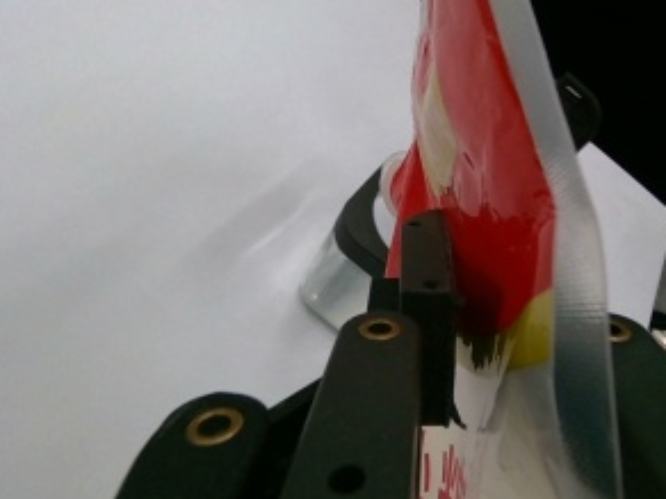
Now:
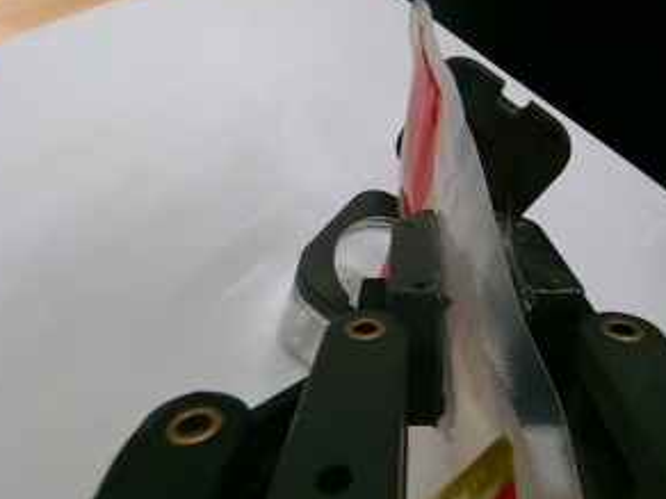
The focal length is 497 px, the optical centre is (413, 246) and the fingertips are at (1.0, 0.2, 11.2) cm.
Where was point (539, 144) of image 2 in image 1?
[571, 115]
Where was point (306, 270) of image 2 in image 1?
[347, 219]
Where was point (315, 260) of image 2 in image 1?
[355, 214]
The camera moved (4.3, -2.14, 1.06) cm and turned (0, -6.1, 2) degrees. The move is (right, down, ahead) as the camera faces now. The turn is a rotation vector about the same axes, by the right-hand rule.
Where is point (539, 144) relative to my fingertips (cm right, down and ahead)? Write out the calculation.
Same point in image 1: (571, 115)
Lens distortion: small
Corrected for the turn = (571, 115) rotated by (0, 6.1, -2) degrees = (627, 103)
Disparity in x = 627 − 539 = 88 px
Pixels from centre = 627 − 413 = 214 px
Depth = (focal length × move right − pixels from centre × move ahead) ÷ disparity = (497 × 4.3 − 214 × 1.06) ÷ 88 = (2137.1 − 226.84) ÷ 88 = 1910.26 ÷ 88 = 21.7 cm
Right of the camera = (x − centre x) × depth ÷ focal length = (539 − 413) × 21.7 ÷ 497 = 5.5 cm
Down from the camera = (y − centre y) × depth ÷ focal length = (144 − 246) × 21.7 ÷ 497 = -4.5 cm
From the fingertips = (right, down, depth) − fingertips = (5.5, -4.5, 21.7) − (1.0, 0.2, 11.2) = (4.5, -4.7, 10.5) cm
Would the fingertips close on that exact spot? no
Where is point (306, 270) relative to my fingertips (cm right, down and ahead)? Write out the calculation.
Same point in image 1: (347, 219)
Lens distortion: small
Corrected for the turn = (347, 219) rotated by (0, 6.1, -2) degrees = (399, 221)
Disparity in x = 399 − 306 = 93 px
Pixels from centre = 399 − 413 = -14 px
Depth = (focal length × move right − pixels from centre × move ahead) ÷ disparity = (497 × 4.3 − (-14) × 1.06) ÷ 93 = (2137.1 − (-14.84)) ÷ 93 = 2151.94 ÷ 93 = 23.1 cm
Right of the camera = (x − centre x) × depth ÷ focal length = (306 − 413) × 23.1 ÷ 497 = -5.0 cm
Down from the camera = (y − centre y) × depth ÷ focal length = (270 − 246) × 23.1 ÷ 497 = 1.1 cm
From the fingertips = (right, down, depth) − fingertips = (-5.0, 1.1, 23.1) − (1.0, 0.2, 11.2) = (-6.0, 0.9, 11.9) cm
Would the fingertips close on that exact spot? no
